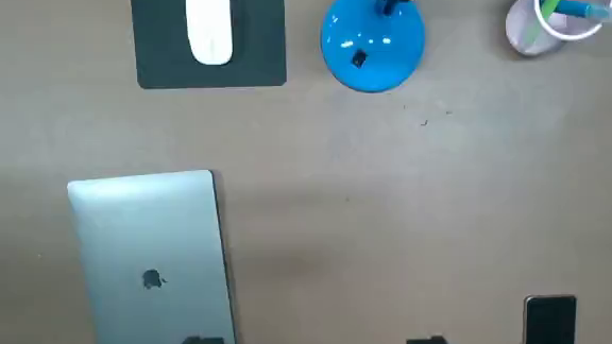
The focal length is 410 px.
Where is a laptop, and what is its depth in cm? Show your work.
Location: (152, 255)
Edges: (86, 282), (224, 262)
Span in pixels = √((224 − 86)² + (282 − 262)²) = 139 px
Real span ≈ 21.2 cm
Distance = focal length × real span / span in pixels = 410 × 21.2 / 139 = 62.5 cm
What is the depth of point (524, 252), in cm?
58.9
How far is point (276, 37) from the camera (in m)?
0.55
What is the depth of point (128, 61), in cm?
56.2
